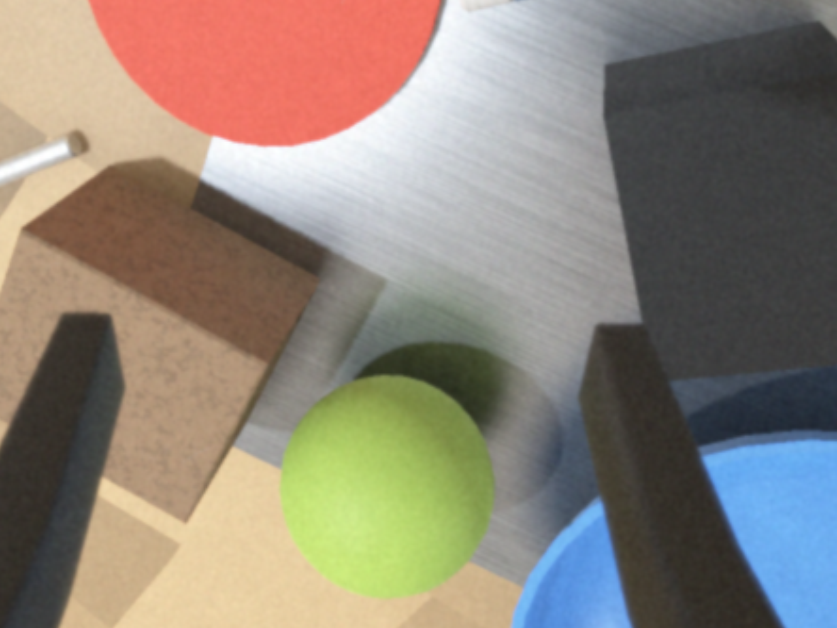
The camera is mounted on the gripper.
### depth of the box at pixel (168, 323)
Measure in m.
0.230

### Please find the distance between the spot at (114, 538) and the gripper's fingertips. Measure in m.
0.261

### Tell me whether the box at pixel (168, 323) sits left of the fingers.
yes

### How far does the bowl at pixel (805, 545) sit to either side of the jaws? Measure in m. Use signs: + is right.
+0.122

